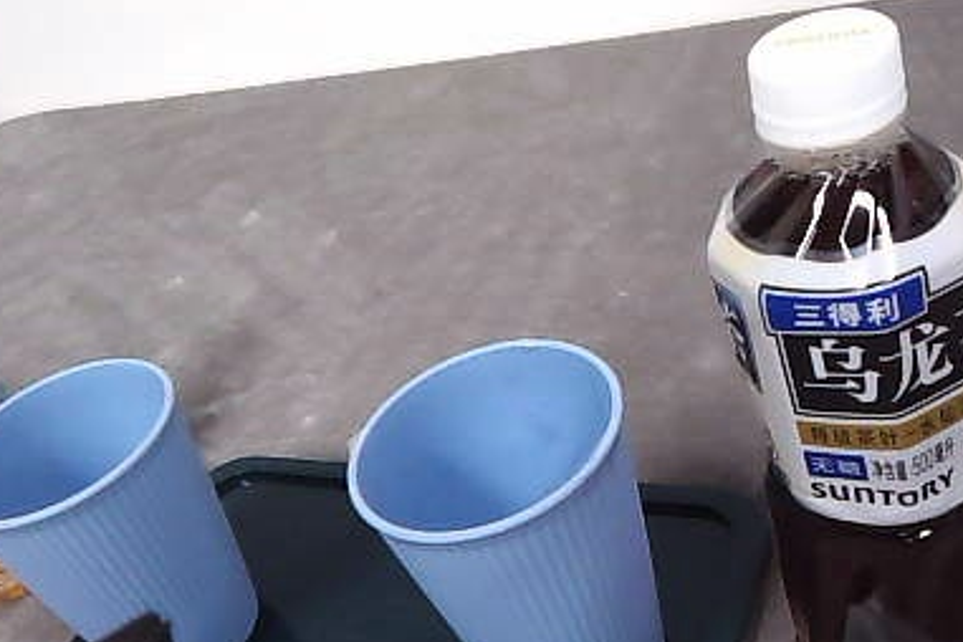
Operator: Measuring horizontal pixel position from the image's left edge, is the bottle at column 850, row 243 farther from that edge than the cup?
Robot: yes
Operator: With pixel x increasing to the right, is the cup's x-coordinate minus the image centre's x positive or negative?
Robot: negative
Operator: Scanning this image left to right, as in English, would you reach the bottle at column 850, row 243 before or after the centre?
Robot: after
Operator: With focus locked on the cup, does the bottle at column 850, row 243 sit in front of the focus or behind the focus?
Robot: in front of the focus
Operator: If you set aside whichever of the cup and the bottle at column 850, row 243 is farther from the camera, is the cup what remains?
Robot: no
